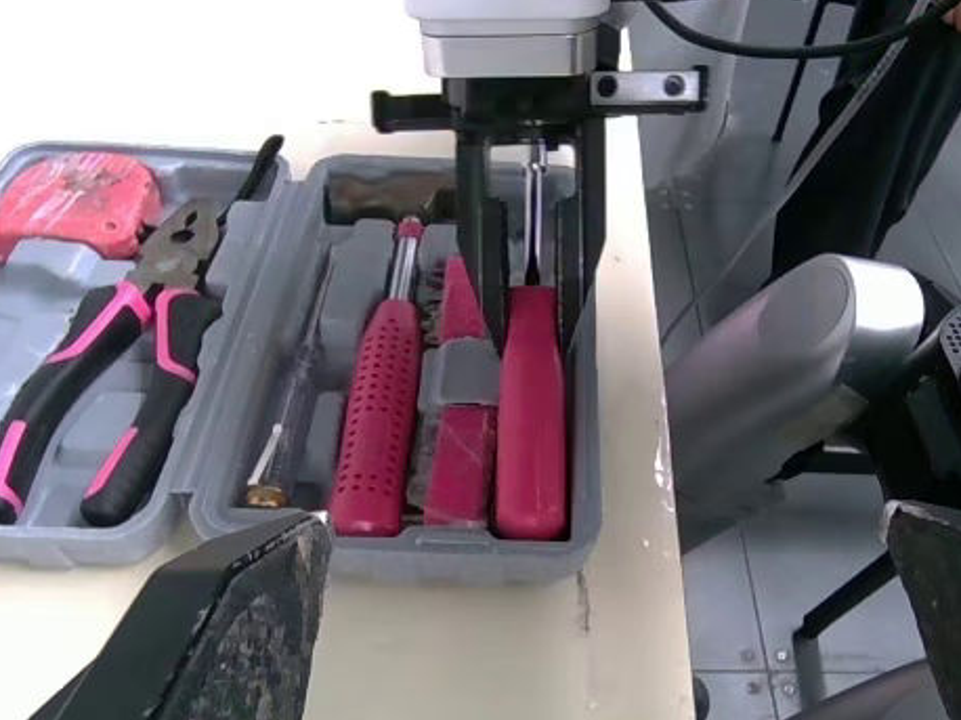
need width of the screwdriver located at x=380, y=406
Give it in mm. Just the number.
21
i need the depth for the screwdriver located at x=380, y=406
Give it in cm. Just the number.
26.2
